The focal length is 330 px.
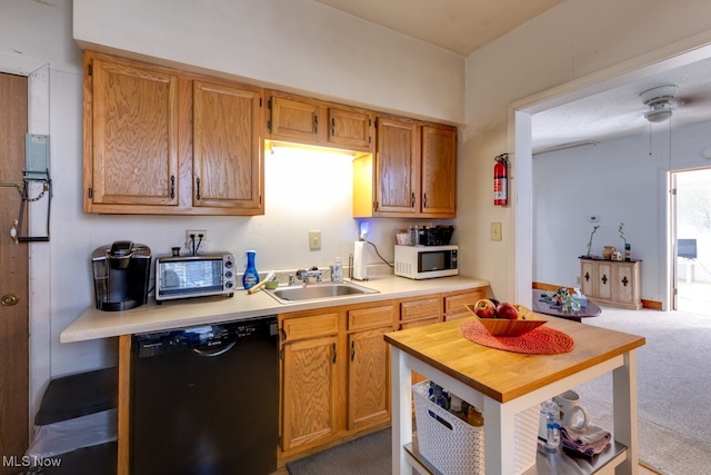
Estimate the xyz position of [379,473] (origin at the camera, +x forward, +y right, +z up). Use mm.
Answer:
(1777, 130, -1282)

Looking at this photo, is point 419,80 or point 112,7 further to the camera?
point 419,80

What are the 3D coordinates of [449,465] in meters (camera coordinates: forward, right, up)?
(1.09, 0.31, -0.76)

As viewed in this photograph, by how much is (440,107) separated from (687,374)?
10.4 ft

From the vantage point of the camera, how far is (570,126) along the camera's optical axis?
179 inches

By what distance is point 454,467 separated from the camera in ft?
3.51

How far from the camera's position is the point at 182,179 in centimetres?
185

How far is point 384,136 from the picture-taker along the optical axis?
248cm

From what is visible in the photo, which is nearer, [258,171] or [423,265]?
[258,171]

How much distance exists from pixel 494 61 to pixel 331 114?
4.48 feet

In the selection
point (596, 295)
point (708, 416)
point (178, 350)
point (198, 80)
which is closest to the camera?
point (178, 350)

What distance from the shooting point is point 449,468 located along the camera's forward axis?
42.8 inches

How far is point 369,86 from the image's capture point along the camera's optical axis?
2.32m

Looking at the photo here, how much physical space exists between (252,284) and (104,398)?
3.03 feet

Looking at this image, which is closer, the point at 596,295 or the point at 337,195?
the point at 337,195

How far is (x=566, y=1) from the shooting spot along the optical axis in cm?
205

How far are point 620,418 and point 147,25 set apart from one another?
281cm

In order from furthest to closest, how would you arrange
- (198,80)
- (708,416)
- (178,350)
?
(708,416) > (198,80) > (178,350)

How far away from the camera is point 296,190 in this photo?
2449 mm

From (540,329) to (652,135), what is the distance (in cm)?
538

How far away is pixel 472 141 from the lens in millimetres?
2693

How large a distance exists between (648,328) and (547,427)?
4.18 meters

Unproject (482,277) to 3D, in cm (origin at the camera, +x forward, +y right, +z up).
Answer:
(261, 102, -32)
